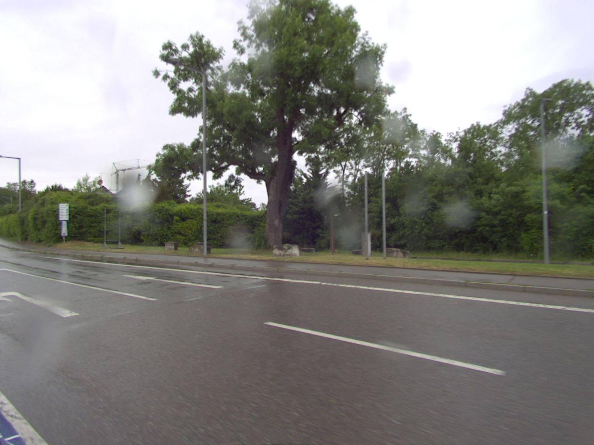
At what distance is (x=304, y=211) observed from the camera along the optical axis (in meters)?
41.2

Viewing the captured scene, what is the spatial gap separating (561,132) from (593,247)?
20377mm

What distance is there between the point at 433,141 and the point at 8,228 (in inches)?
1985

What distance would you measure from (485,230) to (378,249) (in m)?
12.5

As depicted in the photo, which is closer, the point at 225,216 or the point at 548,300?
the point at 548,300

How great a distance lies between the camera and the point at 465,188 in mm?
27316

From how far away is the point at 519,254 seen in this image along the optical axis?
2213cm

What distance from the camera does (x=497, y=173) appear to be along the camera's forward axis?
2774cm

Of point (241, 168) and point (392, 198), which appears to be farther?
point (392, 198)

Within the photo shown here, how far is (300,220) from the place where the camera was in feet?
137

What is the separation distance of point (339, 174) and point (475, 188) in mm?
18467

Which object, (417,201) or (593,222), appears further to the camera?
(417,201)

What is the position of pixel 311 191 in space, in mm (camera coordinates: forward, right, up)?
(41584, 1566, 3388)

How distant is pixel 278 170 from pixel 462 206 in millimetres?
13154

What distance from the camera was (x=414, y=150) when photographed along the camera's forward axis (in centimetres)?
4166

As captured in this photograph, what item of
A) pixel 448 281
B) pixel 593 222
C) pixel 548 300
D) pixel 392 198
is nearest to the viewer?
pixel 548 300

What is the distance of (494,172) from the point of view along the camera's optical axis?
91.8 ft

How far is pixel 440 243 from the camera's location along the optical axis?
2731cm

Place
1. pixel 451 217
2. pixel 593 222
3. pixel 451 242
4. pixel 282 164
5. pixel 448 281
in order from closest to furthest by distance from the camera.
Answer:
pixel 448 281
pixel 282 164
pixel 593 222
pixel 451 217
pixel 451 242

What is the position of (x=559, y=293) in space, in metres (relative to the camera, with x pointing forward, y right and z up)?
(7.42, 5.02, -1.31)

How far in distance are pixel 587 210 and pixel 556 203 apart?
1.29 meters

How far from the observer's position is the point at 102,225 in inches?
1107

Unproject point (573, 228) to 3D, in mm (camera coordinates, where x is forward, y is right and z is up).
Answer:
(19318, 13768, -294)
